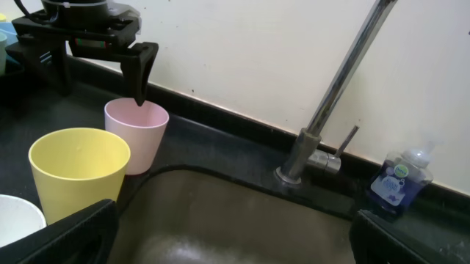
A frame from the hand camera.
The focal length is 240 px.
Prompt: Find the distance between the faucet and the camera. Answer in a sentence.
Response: It's about 407 mm away.

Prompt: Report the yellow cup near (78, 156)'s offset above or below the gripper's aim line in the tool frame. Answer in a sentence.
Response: It's 61 mm down in the gripper's frame.

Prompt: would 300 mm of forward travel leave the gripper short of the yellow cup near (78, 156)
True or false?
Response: False.

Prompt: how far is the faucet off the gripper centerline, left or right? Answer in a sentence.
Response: It comes to 116 mm right.

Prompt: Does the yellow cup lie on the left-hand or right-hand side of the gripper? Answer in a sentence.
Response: That's left.

